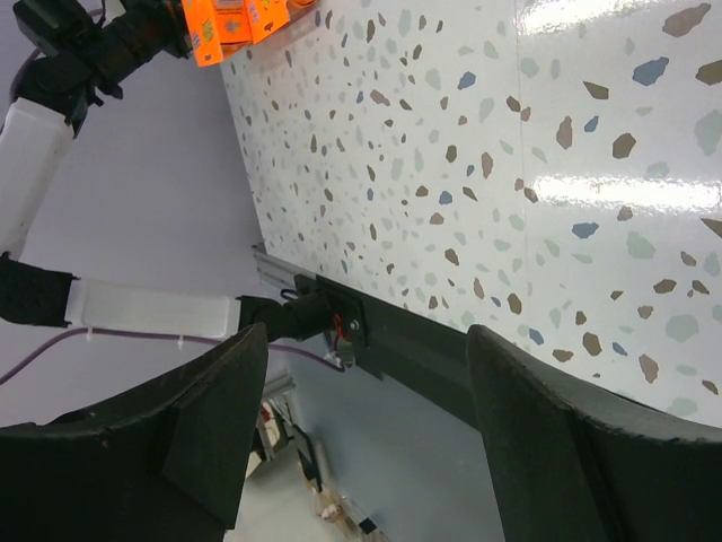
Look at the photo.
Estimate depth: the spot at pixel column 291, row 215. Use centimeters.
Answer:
70 centimetres
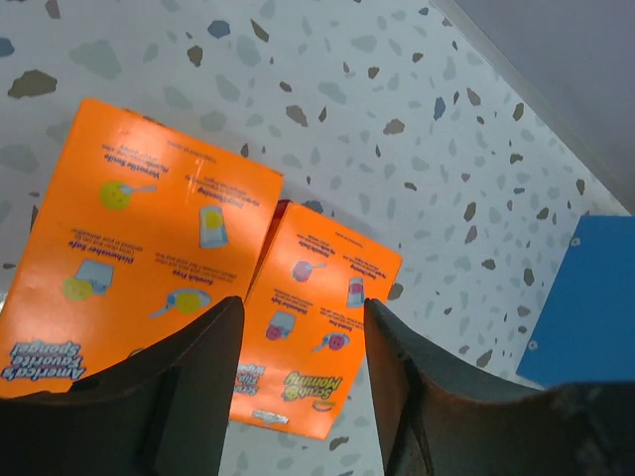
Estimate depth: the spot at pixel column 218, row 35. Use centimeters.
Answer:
27 centimetres
